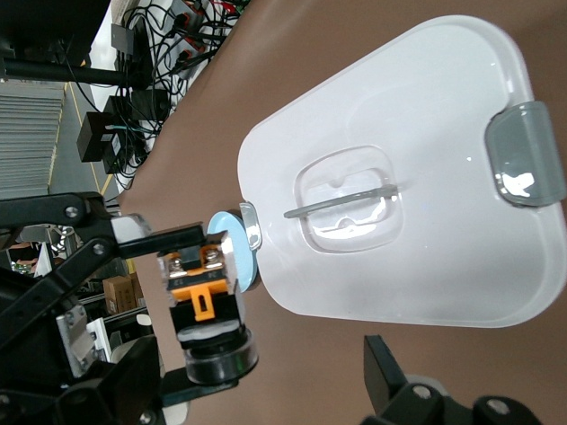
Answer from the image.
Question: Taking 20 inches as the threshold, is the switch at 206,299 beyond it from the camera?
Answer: No.

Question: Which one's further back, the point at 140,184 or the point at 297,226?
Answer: The point at 140,184.

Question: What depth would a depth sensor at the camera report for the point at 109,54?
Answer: 44.6 inches.

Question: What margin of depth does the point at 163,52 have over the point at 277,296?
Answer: 16.8 inches.

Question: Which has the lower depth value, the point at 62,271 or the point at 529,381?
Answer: The point at 62,271.

